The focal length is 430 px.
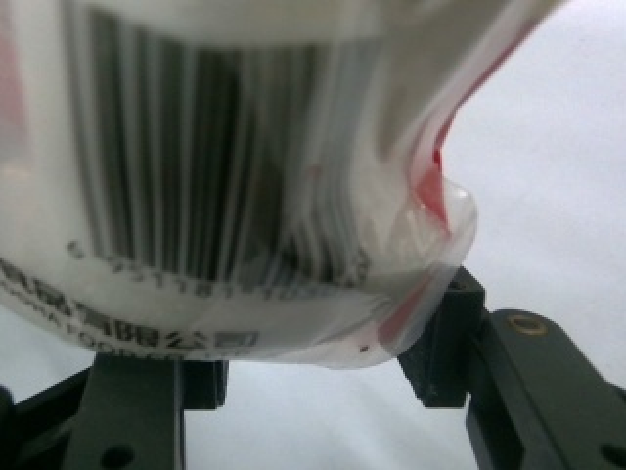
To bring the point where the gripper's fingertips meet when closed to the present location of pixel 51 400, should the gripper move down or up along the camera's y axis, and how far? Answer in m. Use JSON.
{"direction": "down", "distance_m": 0.019}

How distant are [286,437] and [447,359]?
3.56 inches

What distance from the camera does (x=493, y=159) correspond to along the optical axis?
20.9 centimetres

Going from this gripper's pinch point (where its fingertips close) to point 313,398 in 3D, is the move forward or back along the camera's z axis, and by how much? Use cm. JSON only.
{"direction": "forward", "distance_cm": 4.2}

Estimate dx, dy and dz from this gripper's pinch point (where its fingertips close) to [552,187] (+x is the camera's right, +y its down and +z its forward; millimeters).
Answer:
(103, -27, 78)

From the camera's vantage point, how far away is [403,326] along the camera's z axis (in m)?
0.076

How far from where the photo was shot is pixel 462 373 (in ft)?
0.263

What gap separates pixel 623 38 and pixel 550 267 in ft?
0.525

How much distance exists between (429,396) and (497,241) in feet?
0.375

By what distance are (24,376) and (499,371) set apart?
215 millimetres

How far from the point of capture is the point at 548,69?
0.242 meters

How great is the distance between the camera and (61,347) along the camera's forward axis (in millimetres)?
199

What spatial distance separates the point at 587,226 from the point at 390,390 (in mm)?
100

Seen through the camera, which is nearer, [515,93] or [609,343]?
[609,343]

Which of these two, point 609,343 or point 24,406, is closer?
point 24,406

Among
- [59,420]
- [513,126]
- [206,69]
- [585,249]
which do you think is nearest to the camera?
[206,69]

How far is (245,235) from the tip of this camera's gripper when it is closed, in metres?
0.062

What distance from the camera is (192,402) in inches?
2.92

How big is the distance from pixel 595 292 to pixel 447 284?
0.109 metres

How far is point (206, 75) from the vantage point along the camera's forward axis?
0.139ft

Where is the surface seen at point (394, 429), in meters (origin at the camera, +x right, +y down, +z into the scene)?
(0.026, 0.064, 0.142)

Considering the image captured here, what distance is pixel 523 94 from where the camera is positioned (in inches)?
9.20

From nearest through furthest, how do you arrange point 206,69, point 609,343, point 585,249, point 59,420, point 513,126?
point 206,69
point 59,420
point 609,343
point 585,249
point 513,126

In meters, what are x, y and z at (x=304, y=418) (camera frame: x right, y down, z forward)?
(-0.003, 0.065, 0.151)

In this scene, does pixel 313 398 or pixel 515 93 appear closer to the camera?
pixel 313 398

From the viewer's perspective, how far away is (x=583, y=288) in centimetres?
15.8

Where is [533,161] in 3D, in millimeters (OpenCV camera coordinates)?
(99, -33, 203)
